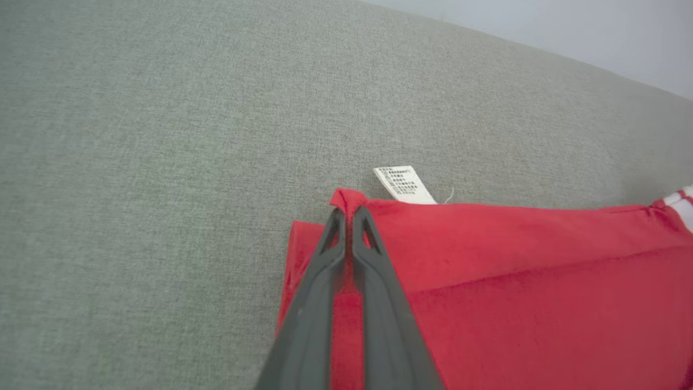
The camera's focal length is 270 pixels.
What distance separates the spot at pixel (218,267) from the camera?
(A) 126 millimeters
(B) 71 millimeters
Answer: (A)
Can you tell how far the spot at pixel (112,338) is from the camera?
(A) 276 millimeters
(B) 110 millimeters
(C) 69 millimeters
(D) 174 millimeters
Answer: (B)
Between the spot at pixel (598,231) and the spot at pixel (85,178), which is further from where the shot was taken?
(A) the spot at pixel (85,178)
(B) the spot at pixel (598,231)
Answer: (B)
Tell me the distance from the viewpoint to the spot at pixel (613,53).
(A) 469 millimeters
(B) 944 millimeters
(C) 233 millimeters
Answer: (A)
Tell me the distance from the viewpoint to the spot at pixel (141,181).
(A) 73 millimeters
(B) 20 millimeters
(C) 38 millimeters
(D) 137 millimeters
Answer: (D)
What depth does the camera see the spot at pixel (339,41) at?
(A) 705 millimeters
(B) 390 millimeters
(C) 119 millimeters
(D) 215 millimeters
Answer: (D)
